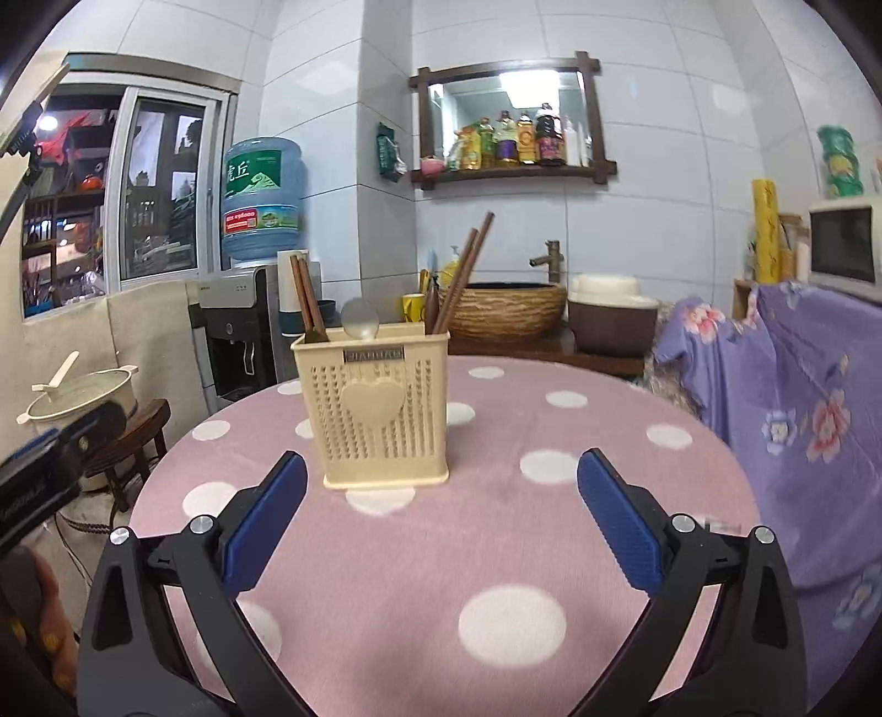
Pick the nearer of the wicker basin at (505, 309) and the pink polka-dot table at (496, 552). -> The pink polka-dot table is the nearer one.
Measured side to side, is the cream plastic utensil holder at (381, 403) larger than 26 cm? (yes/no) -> no
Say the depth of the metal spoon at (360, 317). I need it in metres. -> Roughly 0.304 m from the viewpoint.
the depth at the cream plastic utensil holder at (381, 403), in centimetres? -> 30.0 cm from the camera.
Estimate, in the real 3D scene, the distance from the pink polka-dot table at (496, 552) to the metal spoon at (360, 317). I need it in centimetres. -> Best guess: 23.6 cm.
